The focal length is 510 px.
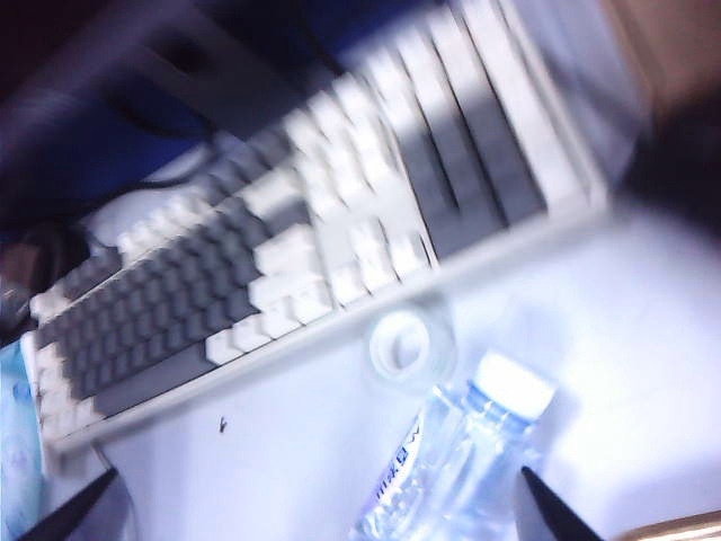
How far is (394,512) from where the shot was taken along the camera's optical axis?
21.5 cm

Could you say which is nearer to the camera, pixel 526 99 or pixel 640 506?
pixel 640 506

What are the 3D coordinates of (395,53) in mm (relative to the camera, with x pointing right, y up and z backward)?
(16, 120, -287)

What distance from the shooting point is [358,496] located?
279 mm

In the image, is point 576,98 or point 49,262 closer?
point 576,98

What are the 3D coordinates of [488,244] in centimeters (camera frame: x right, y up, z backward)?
(5.9, 1.2, -24.7)

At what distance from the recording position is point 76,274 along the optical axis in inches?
16.12

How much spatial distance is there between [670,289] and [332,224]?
0.17 m

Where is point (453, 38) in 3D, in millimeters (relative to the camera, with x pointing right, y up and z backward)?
(45, 121, -270)

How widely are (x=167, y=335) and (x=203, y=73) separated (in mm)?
177

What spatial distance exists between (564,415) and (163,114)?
38.1 cm

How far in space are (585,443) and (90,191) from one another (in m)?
0.49

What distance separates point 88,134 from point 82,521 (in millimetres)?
436

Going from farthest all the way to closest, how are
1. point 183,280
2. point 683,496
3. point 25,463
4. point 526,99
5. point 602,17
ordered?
point 25,463
point 183,280
point 602,17
point 526,99
point 683,496

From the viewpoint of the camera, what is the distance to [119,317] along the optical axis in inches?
14.74

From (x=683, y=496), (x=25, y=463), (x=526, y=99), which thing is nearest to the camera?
(x=683, y=496)

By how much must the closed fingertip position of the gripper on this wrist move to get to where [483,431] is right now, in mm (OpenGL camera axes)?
(57, -29, -114)

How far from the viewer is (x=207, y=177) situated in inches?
13.73

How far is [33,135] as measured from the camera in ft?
0.79

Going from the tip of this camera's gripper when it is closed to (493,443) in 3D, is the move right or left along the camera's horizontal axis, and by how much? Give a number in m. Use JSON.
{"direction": "right", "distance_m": 0.061}

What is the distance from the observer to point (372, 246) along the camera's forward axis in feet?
0.90

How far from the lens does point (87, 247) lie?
513 mm

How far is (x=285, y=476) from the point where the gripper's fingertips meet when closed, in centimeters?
23.4

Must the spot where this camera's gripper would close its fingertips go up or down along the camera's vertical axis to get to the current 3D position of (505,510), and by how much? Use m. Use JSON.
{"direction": "down", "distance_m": 0.069}

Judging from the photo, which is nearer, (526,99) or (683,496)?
(683,496)

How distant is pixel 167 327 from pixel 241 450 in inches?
3.76

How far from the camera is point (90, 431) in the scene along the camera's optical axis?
384 millimetres
